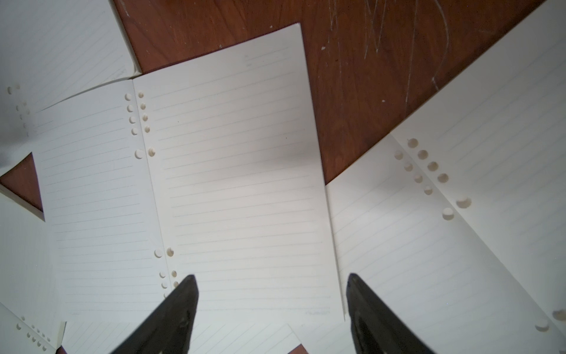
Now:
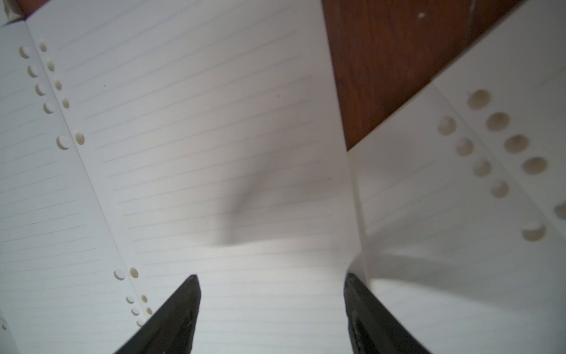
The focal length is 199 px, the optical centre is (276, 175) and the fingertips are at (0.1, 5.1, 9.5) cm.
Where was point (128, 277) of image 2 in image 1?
[164, 256]
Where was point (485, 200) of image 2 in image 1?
[421, 196]
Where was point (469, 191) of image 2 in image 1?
[413, 191]
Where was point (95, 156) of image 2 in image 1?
[160, 164]
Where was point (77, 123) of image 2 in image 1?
[151, 142]
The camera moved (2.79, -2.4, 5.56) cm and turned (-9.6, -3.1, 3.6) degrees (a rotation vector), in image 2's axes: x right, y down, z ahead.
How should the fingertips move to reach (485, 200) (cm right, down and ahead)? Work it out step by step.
Same point in image 1: (421, 196)
Lens distortion: small
With the camera's turn undone = (421, 196) rotated by (9.6, 3.1, -3.6) degrees = (438, 153)
Shift in x = 438 − 485 = -47 px
Pixels from centre = 438 − 276 = 162 px
Depth = (focal length × move right − pixels from centre × move ahead) ÷ shift = (199 × 2.79 − 162 × 5.56) ÷ (-47) = (555.21 − 900.72) ÷ (-47) = -345.51 ÷ (-47) = 7.4 cm
Right of the camera = (x − centre x) × depth ÷ focal length = (485 − 276) × 7.4 ÷ 199 = 7.8 cm
Down from the camera = (y − centre y) × depth ÷ focal length = (200 − 175) × 7.4 ÷ 199 = 0.9 cm
From the fingertips = (right, down, depth) − fingertips = (7.8, 0.9, 7.4) − (0.1, 5.1, 9.5) = (7.7, -4.2, -2.1) cm
Between the fingers? no
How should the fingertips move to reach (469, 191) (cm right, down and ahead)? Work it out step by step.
Same point in image 1: (413, 191)
Lens distortion: small
With the camera's turn undone = (413, 191) rotated by (9.6, 3.1, -3.6) degrees = (430, 148)
Shift in y = 148 − 191 = -43 px
Pixels from centre = 148 − 175 = -27 px
Depth = (focal length × move down − pixels from centre × move ahead) ÷ shift = (199 × (-2.4) − (-27) × 5.56) ÷ (-43) = (-477.6 − (-150.12)) ÷ (-43) = -327.48 ÷ (-43) = 7.6 cm
Right of the camera = (x − centre x) × depth ÷ focal length = (469 − 276) × 7.6 ÷ 199 = 7.4 cm
Down from the camera = (y − centre y) × depth ÷ focal length = (191 − 175) × 7.6 ÷ 199 = 0.6 cm
From the fingertips = (right, down, depth) − fingertips = (7.4, 0.6, 7.6) − (0.1, 5.1, 9.5) = (7.3, -4.5, -1.9) cm
Between the fingers? no
